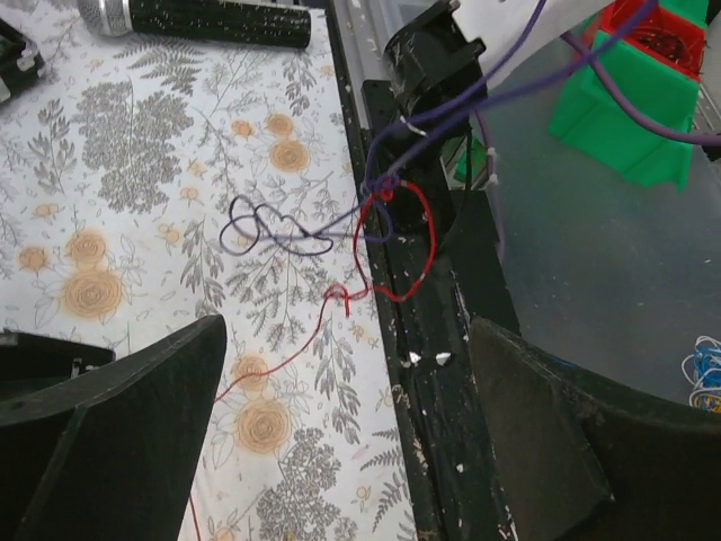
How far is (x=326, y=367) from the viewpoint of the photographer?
1.209 ft

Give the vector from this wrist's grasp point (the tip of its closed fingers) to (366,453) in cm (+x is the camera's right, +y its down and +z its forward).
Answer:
(1.3, 12.3, 19.8)

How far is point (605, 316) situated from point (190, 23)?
52.8cm

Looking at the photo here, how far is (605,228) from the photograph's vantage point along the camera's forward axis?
508 mm

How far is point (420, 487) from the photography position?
357 millimetres

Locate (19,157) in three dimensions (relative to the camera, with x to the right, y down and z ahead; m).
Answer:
(-0.290, -0.103, 0.382)

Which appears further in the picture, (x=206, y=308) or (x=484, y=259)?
(x=484, y=259)

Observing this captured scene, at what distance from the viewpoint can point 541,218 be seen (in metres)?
0.492

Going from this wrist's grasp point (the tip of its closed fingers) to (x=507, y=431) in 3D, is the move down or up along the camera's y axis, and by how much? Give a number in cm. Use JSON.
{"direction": "down", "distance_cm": 2.2}

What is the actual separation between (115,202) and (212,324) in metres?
0.309

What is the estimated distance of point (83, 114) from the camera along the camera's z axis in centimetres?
41.4

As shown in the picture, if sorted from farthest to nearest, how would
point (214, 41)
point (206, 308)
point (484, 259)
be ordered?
point (214, 41), point (484, 259), point (206, 308)

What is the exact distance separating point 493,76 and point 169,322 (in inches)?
13.03

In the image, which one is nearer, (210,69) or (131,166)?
(131,166)

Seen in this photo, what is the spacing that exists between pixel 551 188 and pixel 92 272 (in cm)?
48.2

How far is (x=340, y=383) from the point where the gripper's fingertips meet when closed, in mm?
228

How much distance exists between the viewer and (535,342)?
425 millimetres

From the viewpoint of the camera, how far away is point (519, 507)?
10.5 cm

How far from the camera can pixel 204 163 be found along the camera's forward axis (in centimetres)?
42.2

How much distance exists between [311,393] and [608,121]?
0.456m

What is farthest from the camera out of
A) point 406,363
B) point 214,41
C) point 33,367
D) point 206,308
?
point 214,41

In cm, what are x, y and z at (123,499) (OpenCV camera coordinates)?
(-4.3, 4.3, 8.3)

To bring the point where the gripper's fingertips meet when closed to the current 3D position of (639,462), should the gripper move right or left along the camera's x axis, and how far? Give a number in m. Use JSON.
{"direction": "right", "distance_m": 0.042}

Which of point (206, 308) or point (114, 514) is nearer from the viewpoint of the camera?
point (114, 514)

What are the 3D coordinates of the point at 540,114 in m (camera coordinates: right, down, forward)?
(0.243, -0.206, 0.565)

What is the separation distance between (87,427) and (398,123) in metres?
0.399

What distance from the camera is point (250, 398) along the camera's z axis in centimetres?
34.5
